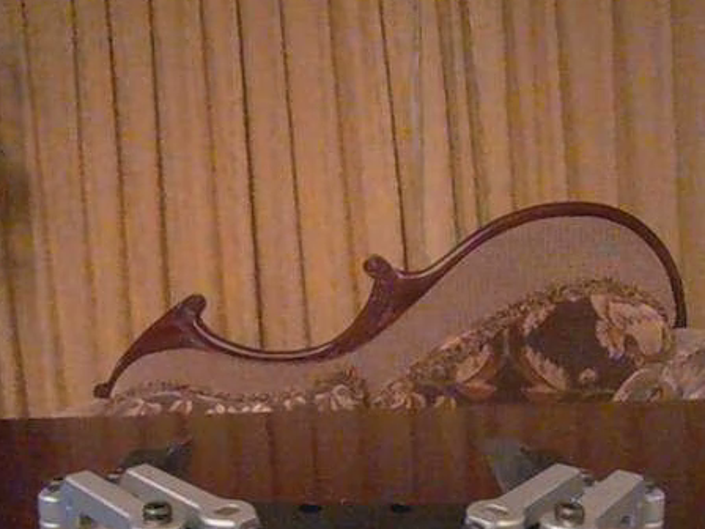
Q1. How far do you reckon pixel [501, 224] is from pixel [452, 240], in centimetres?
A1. 50.2 centimetres

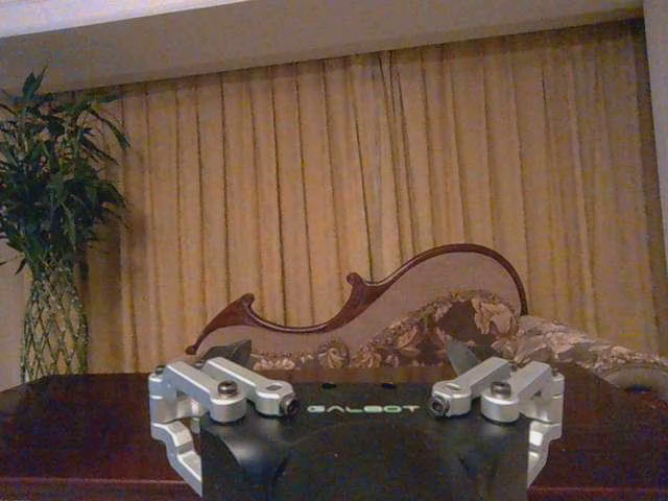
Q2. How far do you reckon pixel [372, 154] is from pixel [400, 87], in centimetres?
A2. 46.9 centimetres

